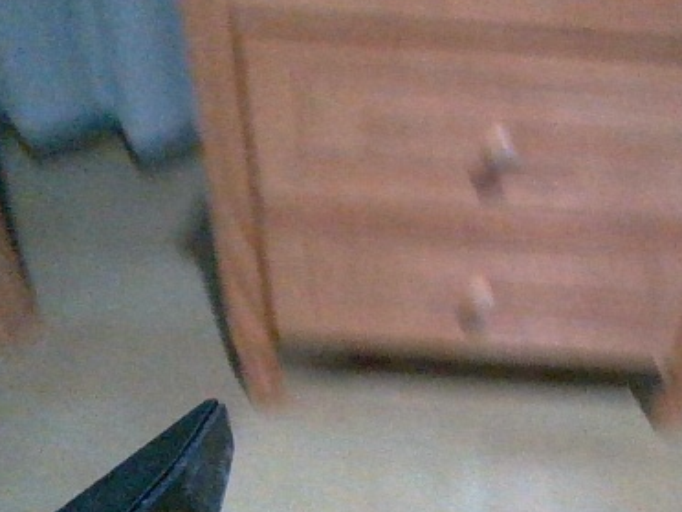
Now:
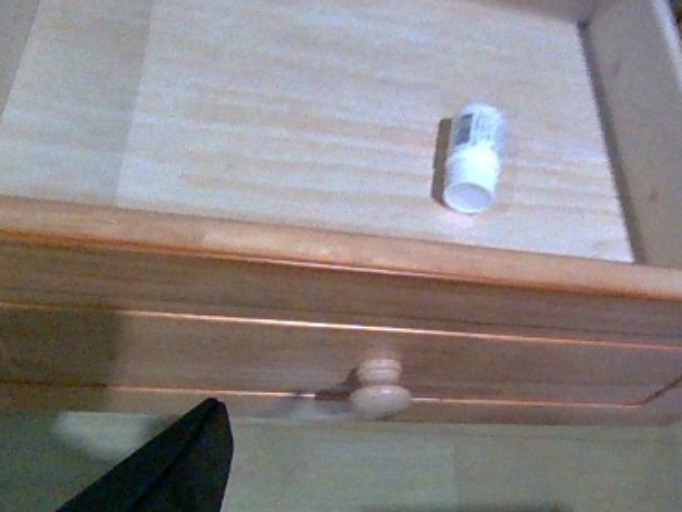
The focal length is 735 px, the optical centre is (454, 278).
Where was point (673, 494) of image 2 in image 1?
out of view
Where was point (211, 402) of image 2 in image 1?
on the gripper
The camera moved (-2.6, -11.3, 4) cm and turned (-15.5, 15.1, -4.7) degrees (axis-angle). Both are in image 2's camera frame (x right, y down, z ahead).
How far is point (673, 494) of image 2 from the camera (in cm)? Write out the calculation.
Match in image 1: out of view, so can't triangulate
Depth by eye ≈ 65.8 cm
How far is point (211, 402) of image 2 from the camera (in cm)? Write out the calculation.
Match in image 1: it moves with the camera, so can't triangulate
Depth by eye ≈ 9.7 cm
